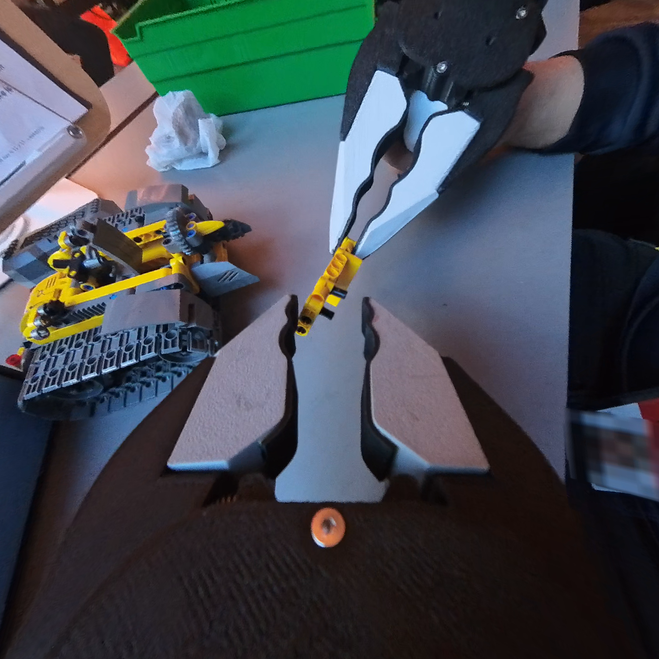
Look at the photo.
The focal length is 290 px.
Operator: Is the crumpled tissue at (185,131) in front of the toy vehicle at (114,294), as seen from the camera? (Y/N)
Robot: N
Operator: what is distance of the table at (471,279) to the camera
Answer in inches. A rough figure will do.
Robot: 8 inches
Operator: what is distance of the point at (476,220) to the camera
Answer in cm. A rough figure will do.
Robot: 24 centimetres
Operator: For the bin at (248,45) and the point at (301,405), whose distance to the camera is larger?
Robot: the bin at (248,45)
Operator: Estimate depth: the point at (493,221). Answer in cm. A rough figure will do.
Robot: 23 centimetres
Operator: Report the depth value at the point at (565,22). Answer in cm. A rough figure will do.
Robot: 35 centimetres
